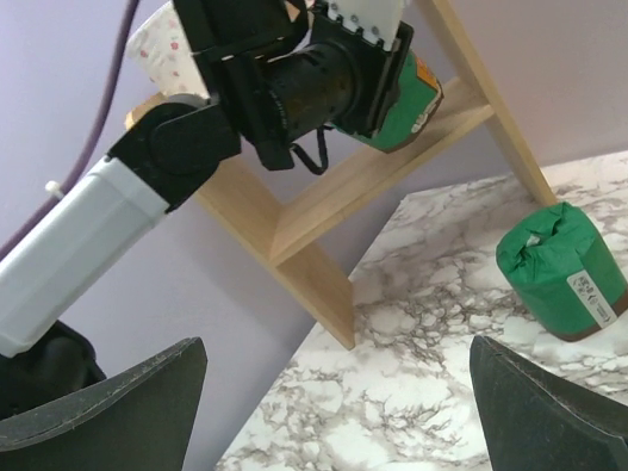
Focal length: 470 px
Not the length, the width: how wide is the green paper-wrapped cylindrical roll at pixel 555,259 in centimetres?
about 9.8 cm
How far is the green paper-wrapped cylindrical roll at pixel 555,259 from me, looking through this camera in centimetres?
about 46.7 cm
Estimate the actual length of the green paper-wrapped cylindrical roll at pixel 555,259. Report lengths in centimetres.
about 14.8 cm
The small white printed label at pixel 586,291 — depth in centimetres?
about 47.1 cm
